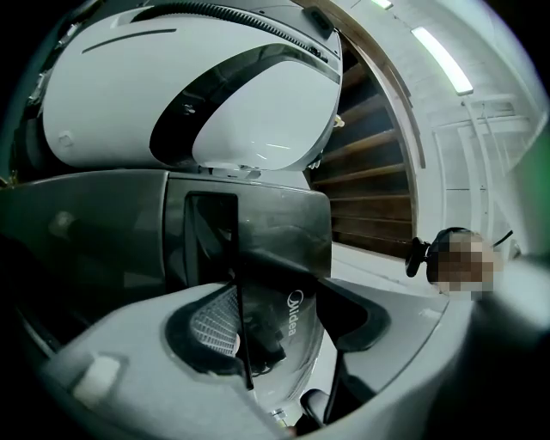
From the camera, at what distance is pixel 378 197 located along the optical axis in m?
1.064

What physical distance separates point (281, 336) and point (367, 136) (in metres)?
1.301

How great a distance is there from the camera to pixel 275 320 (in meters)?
0.091

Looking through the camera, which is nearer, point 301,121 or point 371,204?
point 301,121

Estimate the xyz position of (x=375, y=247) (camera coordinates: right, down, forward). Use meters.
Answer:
(1.292, 0.417, 1.434)

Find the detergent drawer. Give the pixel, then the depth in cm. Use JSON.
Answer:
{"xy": [284, 250], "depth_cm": 9.5}

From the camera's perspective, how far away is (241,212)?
0.084 m

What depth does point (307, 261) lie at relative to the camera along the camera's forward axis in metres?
0.101

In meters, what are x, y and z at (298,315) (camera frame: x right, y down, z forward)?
(0.019, 0.089, 0.099)

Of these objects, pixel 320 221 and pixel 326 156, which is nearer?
pixel 320 221

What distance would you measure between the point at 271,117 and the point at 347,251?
6.061 ft

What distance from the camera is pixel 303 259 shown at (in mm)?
100

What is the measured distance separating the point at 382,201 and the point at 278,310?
153.3 cm

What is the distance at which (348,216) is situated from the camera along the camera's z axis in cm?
153.2

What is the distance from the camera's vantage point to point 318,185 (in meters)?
1.752

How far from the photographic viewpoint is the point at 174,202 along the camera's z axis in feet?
0.227

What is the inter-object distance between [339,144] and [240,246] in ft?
4.608

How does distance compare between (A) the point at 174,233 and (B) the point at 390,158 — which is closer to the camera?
(A) the point at 174,233
